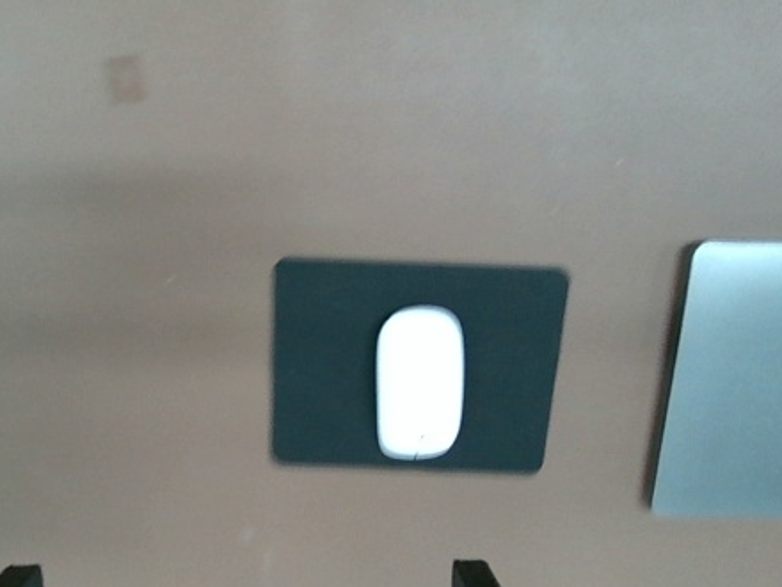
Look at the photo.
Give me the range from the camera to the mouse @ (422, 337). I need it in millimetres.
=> 489 millimetres from the camera.
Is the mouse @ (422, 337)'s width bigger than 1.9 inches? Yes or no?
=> yes
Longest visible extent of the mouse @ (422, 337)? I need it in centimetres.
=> Best guess, 11.5 centimetres.
